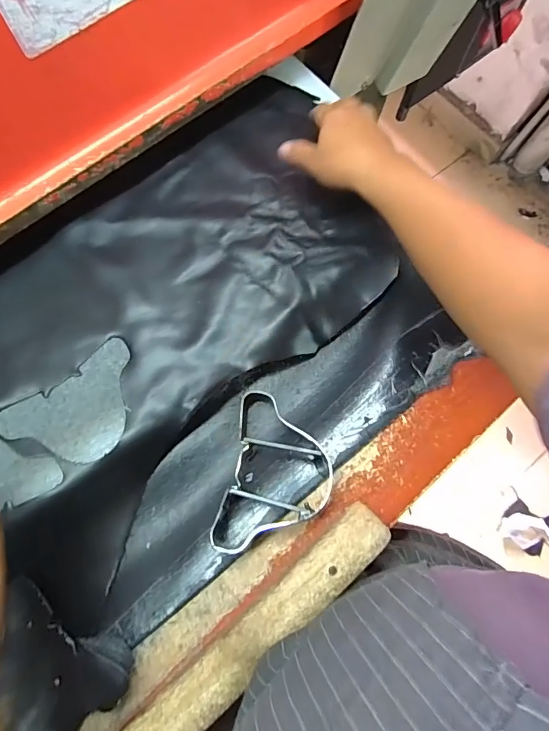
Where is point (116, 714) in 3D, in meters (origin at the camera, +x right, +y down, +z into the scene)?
(-0.138, 0.299, 0.386)

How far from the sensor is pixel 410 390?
457 mm

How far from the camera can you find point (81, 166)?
40.9 centimetres

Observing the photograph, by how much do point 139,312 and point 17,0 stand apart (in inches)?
10.45

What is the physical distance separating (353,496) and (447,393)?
0.489 ft

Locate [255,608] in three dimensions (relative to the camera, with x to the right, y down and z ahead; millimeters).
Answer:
(-17, 210, 387)

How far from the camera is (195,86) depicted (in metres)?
0.426

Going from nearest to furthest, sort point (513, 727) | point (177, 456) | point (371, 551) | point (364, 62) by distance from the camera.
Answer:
point (513, 727)
point (371, 551)
point (177, 456)
point (364, 62)

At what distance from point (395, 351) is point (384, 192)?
0.174 meters

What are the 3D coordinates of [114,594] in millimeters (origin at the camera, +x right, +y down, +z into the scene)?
(-154, 217, 418)

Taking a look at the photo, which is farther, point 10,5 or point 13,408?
point 13,408

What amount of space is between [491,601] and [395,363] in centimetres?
26.6

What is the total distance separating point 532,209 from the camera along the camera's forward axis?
1.699 m

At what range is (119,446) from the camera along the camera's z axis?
419 millimetres

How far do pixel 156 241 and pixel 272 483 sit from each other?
0.287 metres

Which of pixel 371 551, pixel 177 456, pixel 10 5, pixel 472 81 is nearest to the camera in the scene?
pixel 10 5

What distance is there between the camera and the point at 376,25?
1.726 feet

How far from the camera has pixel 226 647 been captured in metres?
0.371

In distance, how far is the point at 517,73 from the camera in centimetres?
141.2

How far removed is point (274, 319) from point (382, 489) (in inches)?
8.06

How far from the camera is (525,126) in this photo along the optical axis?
1555 mm

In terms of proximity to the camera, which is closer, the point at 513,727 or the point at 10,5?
the point at 513,727

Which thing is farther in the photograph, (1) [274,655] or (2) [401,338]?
(2) [401,338]
